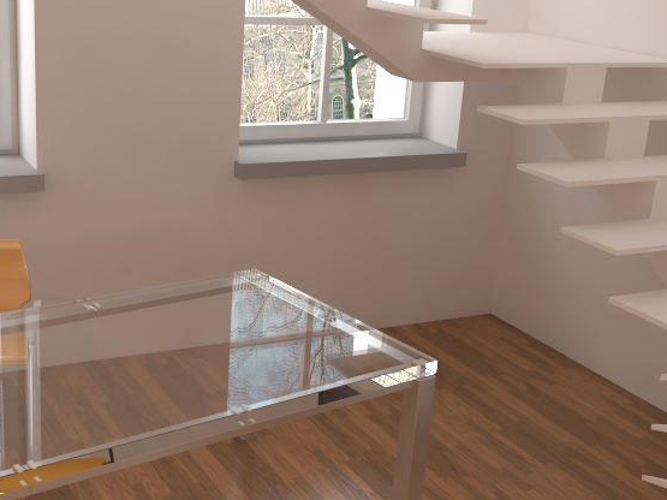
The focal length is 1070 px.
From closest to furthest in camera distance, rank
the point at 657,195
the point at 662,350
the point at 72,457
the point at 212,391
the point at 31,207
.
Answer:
the point at 72,457
the point at 212,391
the point at 657,195
the point at 31,207
the point at 662,350

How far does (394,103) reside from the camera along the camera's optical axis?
636 cm

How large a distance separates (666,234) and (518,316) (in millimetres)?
2114

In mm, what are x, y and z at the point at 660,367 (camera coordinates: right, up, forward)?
(1575, -566, 5190)

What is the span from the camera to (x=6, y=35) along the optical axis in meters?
4.84

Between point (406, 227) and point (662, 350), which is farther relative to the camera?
point (406, 227)

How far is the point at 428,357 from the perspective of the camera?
3664mm

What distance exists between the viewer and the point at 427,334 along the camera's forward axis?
592 centimetres

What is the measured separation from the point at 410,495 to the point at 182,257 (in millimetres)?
1975

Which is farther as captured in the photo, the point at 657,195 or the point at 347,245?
the point at 347,245

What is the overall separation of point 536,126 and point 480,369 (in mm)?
1370

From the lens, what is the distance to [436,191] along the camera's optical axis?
587 cm

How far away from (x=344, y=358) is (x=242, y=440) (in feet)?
3.78

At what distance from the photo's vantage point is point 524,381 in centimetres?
540

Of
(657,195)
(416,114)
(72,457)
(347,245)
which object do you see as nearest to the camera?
(72,457)

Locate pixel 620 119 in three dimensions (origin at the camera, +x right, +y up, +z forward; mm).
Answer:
(1180, 535, 4440)

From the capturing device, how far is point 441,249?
6009 millimetres

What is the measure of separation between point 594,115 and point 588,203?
3.94 feet

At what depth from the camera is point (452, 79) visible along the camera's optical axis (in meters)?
4.89

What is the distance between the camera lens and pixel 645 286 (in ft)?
17.2

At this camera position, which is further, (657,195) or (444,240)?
(444,240)

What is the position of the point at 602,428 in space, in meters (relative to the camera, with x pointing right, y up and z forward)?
(1.24, -0.82, 4.95)

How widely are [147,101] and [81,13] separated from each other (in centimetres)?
50
